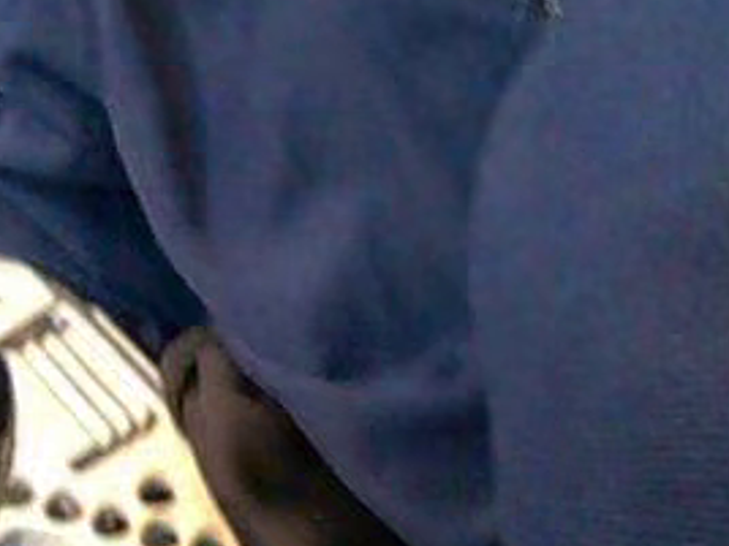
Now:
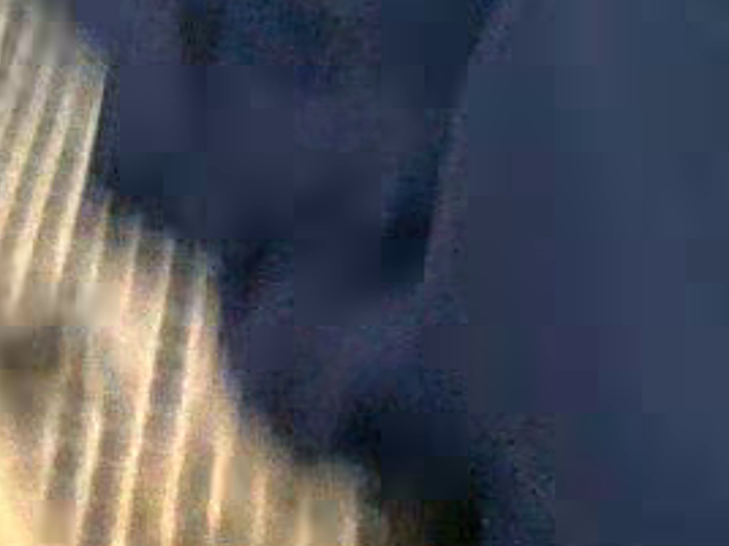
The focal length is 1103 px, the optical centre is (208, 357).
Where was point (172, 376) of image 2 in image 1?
out of view
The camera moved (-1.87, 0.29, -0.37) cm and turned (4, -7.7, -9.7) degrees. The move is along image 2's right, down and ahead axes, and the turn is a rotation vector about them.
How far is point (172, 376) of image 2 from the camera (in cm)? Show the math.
Same point in image 1: out of view, so can't triangulate
Estimated depth ≈ 16.4 cm
